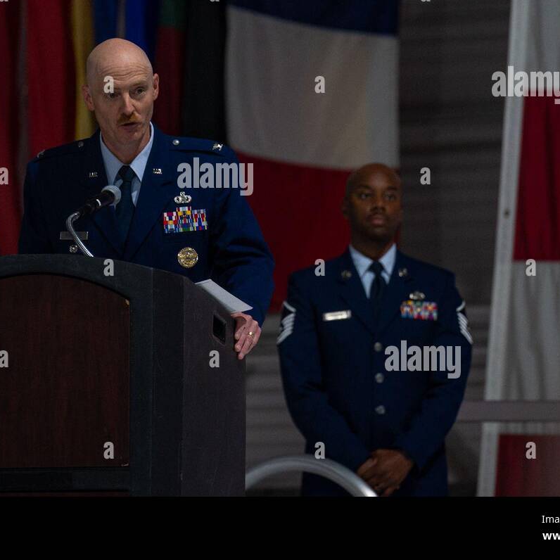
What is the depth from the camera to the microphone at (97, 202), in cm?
446.5
